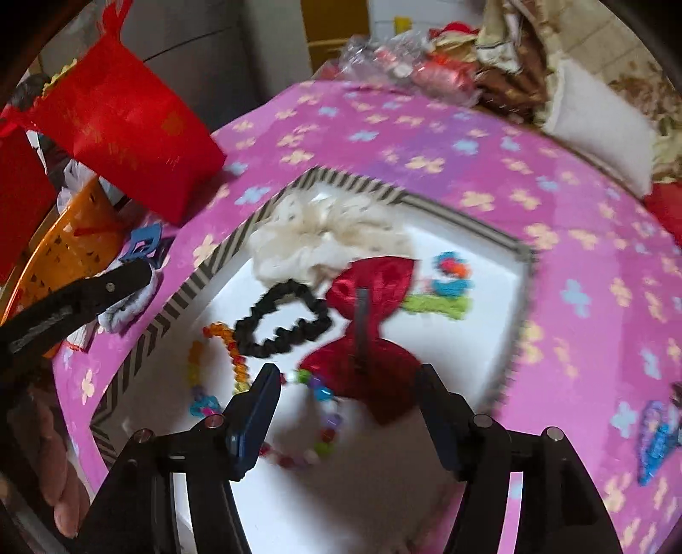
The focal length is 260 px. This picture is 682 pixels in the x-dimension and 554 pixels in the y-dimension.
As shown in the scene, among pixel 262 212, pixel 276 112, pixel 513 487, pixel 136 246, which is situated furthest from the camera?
pixel 276 112

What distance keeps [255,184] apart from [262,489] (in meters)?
0.330

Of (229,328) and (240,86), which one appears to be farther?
(240,86)

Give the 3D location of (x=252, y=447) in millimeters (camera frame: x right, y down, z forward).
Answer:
(-29, 47, 72)

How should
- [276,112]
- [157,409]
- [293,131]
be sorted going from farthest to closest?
[276,112] > [293,131] > [157,409]

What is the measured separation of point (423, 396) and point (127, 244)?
0.419 meters

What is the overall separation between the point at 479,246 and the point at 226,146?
45.6 centimetres

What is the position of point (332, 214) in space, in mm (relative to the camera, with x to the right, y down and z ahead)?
(-9, -71, 204)

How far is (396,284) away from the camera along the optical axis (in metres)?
0.174

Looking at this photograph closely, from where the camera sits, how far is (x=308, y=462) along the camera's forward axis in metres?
0.144

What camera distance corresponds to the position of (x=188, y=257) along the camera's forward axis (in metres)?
0.250

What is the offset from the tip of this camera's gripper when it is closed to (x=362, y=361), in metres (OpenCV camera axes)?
(0.010, 0.000, 0.033)

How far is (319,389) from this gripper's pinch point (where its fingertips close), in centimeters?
3.9

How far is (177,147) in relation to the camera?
209 millimetres

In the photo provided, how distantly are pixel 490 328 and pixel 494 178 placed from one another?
8.74 inches

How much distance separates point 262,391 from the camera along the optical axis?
0.300 ft

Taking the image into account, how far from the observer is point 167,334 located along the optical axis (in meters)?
0.183

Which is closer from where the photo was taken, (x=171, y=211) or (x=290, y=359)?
(x=290, y=359)

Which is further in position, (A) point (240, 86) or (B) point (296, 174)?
(A) point (240, 86)

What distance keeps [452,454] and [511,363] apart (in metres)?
0.092

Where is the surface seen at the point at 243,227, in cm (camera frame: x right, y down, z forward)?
(-8.7, -6.4, 20.9)

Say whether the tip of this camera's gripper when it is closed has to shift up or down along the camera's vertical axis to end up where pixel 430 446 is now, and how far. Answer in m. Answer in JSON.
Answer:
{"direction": "down", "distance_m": 0.054}

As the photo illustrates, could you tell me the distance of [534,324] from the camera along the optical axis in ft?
0.571

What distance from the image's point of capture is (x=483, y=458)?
0.055 metres

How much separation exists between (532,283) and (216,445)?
204mm

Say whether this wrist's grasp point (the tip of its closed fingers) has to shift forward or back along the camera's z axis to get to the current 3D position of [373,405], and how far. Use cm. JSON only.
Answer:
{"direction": "forward", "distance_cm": 2.6}

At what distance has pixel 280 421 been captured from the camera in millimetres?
158
